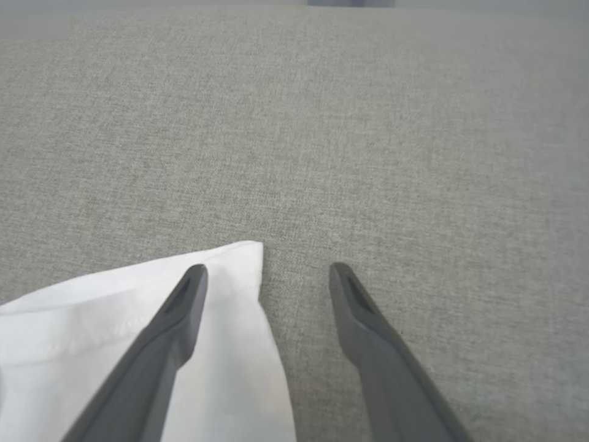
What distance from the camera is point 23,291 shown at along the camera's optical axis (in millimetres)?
113

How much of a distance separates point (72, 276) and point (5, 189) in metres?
0.07

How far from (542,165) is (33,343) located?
0.19 m

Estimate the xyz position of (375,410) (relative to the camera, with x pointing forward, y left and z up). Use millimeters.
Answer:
(68, -19, -44)

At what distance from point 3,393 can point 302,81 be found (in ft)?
0.55

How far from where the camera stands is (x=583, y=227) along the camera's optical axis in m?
0.11

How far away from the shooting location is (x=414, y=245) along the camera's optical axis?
11.3 centimetres

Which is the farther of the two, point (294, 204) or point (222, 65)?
point (222, 65)

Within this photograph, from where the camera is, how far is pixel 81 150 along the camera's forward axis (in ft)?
0.46

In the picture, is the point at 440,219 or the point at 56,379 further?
the point at 440,219

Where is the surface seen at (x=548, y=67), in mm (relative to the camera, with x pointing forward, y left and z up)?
(148, -114, 69)

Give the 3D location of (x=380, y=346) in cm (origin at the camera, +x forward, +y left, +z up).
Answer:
(7.3, -2.1, -3.0)

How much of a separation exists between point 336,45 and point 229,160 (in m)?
0.09

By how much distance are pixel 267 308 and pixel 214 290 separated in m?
0.02

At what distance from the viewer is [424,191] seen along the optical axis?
122 millimetres

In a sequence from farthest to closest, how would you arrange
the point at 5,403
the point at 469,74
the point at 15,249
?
the point at 469,74 → the point at 15,249 → the point at 5,403

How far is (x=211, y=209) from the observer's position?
4.80 inches

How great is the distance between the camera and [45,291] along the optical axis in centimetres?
10.2

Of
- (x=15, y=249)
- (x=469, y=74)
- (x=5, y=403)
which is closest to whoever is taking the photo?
(x=5, y=403)

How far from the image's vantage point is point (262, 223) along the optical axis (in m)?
0.12

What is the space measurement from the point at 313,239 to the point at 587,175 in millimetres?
106

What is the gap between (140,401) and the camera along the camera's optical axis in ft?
0.18

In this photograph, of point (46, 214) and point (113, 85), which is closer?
point (46, 214)
